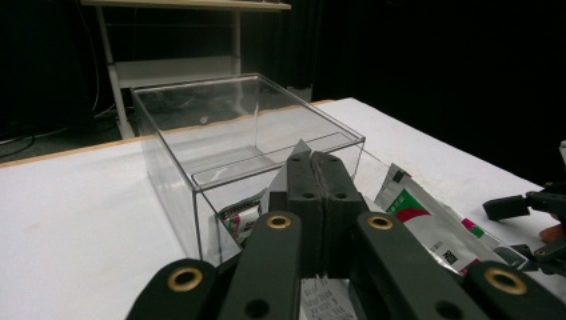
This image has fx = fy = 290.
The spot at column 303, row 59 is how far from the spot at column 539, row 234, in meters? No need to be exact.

2.2 m.

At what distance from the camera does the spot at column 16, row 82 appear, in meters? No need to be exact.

1.3 m.

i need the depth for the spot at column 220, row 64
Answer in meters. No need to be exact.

1.8 m.

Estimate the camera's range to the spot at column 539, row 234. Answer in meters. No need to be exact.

0.3 m.

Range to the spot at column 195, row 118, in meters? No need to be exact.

0.3 m.

